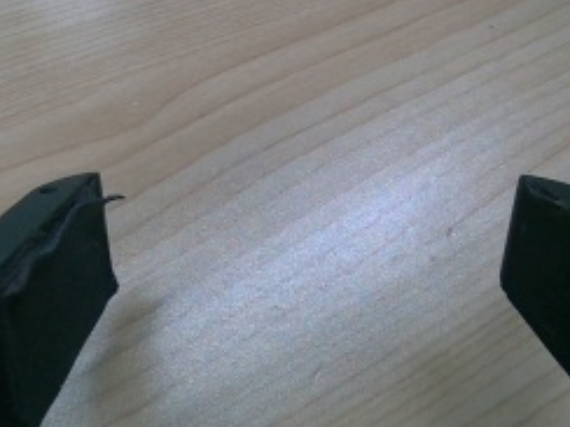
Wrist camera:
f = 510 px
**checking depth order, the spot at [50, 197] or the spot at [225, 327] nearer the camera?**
the spot at [50, 197]

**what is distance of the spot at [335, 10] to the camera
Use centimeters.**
17.2 cm

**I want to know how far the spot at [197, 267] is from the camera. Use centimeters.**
12.4 cm

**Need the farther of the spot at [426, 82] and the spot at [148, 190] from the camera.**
the spot at [426, 82]

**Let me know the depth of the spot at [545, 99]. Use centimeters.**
16.1 cm

